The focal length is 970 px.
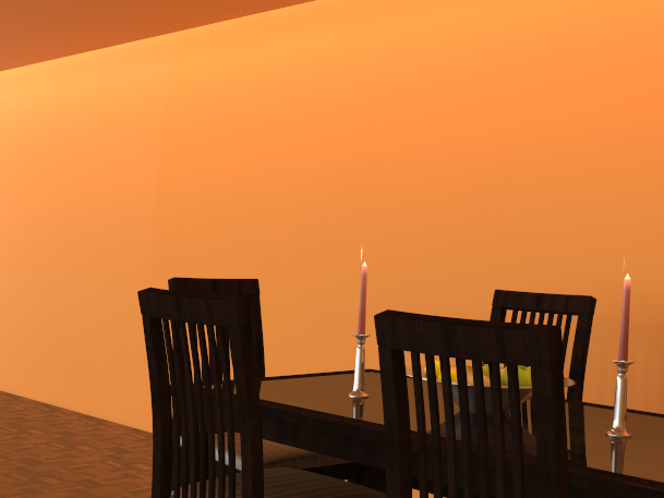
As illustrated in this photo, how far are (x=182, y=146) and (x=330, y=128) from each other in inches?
36.1

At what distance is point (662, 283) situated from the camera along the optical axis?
9.36ft

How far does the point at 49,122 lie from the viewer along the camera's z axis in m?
5.17

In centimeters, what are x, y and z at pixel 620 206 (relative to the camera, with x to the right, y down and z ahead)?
(85, -12, 295)

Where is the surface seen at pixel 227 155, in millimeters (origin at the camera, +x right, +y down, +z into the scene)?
(-452, -404, 4163)

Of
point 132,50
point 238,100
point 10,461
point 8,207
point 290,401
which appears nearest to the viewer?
point 290,401

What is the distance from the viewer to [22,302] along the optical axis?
5326mm

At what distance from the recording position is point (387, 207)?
11.6ft

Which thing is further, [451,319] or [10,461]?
[10,461]

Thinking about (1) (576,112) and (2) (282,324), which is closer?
(1) (576,112)

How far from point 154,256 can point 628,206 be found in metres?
2.32

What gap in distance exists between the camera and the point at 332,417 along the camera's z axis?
1.78m

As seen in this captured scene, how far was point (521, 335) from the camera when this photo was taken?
123cm

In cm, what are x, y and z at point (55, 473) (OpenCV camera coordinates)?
(-105, 85, 357)

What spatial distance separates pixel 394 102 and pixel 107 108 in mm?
1845

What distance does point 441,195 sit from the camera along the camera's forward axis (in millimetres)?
3391

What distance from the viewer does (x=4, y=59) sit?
440cm

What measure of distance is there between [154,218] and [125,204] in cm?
24

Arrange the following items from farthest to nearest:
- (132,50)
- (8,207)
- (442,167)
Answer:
(8,207) > (132,50) > (442,167)

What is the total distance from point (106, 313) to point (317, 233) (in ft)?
4.91

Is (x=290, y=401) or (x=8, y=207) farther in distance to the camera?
(x=8, y=207)

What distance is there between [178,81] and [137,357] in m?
1.32

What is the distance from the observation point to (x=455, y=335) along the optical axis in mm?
1288
